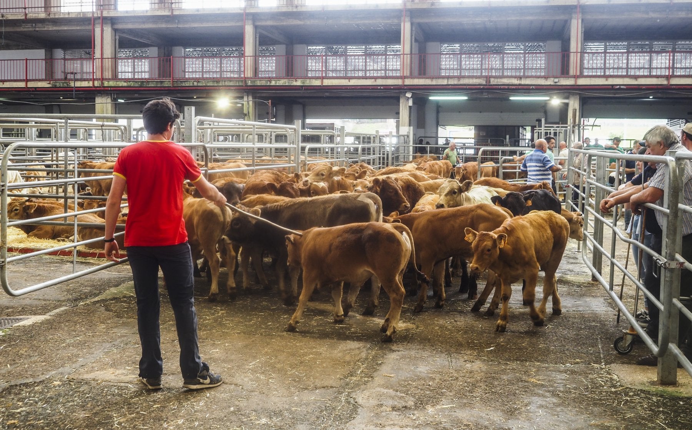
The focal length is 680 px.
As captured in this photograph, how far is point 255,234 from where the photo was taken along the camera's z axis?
768 centimetres

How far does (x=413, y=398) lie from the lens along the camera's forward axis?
14.9 ft

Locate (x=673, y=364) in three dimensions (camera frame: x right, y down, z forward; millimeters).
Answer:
(2297, 1052, 4750)

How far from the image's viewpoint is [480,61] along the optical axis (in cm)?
3191

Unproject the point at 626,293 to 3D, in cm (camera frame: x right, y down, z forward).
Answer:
(325, 91, 786)

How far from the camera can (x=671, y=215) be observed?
4.66 meters

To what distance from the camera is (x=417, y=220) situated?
24.8ft

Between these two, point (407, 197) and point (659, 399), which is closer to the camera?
point (659, 399)

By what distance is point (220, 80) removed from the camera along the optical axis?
30438mm

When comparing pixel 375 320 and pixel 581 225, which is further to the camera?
pixel 581 225

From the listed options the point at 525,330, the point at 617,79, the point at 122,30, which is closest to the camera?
the point at 525,330

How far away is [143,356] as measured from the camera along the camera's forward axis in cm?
467

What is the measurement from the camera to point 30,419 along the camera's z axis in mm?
4156

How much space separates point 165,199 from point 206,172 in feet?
10.6

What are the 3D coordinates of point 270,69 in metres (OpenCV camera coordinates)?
(-3.85, -7.47, 34.69)

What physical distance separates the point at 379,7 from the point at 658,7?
11.7 metres

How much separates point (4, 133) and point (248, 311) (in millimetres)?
21274

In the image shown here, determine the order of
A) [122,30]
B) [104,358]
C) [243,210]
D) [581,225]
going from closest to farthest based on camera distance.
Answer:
[104,358] → [243,210] → [581,225] → [122,30]

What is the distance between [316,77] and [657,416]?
1148 inches

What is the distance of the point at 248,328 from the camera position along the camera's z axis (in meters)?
6.24

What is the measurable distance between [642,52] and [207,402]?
2932 centimetres

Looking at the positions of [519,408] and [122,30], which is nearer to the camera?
[519,408]

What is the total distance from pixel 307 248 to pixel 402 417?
2.48 meters
